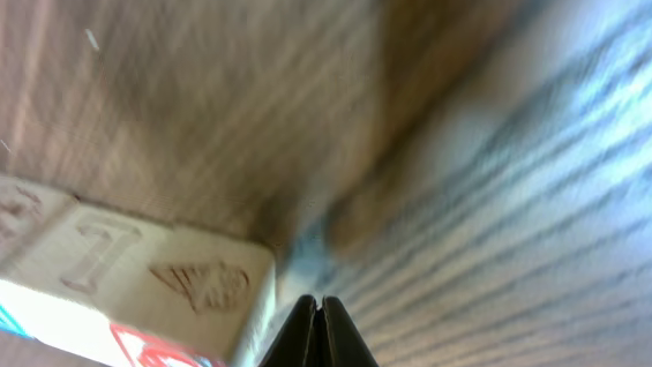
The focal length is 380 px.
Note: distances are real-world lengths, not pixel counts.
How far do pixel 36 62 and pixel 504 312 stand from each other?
123 millimetres

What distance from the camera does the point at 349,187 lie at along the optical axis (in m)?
0.08

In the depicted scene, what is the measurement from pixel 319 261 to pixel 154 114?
5.3cm

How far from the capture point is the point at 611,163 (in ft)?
0.21

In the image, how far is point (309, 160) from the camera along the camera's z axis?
0.08 meters

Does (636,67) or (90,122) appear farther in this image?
(90,122)

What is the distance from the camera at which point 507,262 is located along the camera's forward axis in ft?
0.27

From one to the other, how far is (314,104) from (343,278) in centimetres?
5.2

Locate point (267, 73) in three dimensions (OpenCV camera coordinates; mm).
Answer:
(-11, -20, 67)

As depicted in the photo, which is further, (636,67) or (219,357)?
(219,357)

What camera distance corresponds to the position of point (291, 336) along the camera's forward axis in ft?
0.23

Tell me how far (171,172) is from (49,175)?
1.69 inches

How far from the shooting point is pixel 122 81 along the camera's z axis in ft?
0.25

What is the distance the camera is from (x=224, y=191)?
0.09 metres

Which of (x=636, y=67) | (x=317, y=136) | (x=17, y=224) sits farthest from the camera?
(x=17, y=224)

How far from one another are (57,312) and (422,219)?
0.291 ft

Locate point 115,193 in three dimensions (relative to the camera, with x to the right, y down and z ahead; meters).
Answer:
(-0.058, 0.003, 0.101)

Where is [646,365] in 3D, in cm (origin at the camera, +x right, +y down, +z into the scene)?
(8.0, 4.5, 9.5)

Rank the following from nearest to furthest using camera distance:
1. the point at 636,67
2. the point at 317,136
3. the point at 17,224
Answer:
the point at 636,67 → the point at 317,136 → the point at 17,224

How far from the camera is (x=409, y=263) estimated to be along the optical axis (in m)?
0.09

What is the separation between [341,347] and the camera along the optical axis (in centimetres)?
6.6

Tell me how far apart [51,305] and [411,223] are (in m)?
0.09

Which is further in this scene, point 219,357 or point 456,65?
point 219,357
